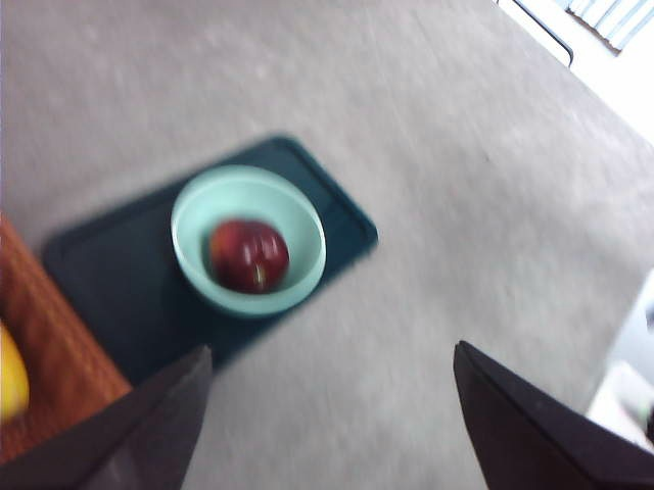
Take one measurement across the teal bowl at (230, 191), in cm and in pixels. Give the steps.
Physical span ≈ 12.3 cm
Edges: (179, 262), (318, 216)
Span in pixels = sqrt((318 - 179)^2 + (262 - 216)^2) = 146 px
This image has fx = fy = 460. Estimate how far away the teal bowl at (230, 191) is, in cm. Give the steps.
Depth = focal length * physical span / span in pixels = 460 * 12.3 / 146 = 38.8 cm
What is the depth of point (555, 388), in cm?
46.8
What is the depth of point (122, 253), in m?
0.384
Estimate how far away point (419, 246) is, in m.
0.503
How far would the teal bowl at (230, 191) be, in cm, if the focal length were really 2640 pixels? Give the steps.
Depth = focal length * physical span / span in pixels = 2640 * 12.3 / 146 = 222.4 cm
